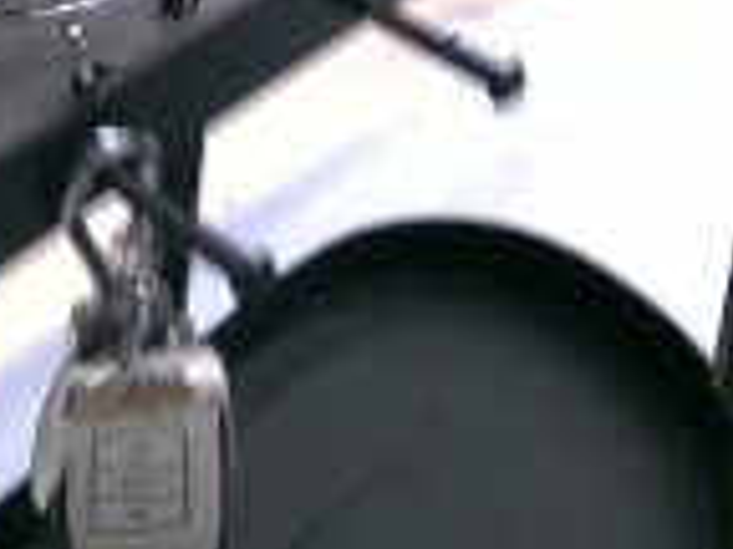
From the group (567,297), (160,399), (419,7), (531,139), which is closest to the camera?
(160,399)

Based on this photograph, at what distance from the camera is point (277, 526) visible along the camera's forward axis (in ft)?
1.13

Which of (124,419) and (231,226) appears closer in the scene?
(124,419)

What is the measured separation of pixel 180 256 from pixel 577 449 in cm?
17.3

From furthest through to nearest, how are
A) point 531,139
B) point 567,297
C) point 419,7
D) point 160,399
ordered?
1. point 419,7
2. point 531,139
3. point 567,297
4. point 160,399

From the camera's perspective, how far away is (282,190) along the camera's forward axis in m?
0.43

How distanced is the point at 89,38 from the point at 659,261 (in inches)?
44.19

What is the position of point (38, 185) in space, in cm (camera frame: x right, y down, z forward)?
(-5.4, -1.4, 17.8)

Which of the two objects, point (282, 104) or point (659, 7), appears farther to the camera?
point (659, 7)

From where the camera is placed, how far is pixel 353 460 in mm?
363

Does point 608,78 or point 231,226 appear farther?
point 608,78

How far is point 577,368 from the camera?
397 mm

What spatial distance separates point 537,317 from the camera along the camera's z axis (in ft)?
1.33

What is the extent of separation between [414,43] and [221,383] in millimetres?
85

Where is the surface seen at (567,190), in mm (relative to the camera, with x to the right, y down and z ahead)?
(75, -34, 449)

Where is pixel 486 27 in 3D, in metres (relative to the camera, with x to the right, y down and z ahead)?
(0.052, -0.111, 0.505)

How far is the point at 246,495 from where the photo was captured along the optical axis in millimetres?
349

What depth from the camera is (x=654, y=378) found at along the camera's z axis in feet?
1.29

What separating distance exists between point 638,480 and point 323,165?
160mm

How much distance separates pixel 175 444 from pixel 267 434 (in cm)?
12.6

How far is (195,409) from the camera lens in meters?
0.23

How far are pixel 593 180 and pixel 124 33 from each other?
1.08 meters

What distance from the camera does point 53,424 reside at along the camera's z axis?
23.8cm
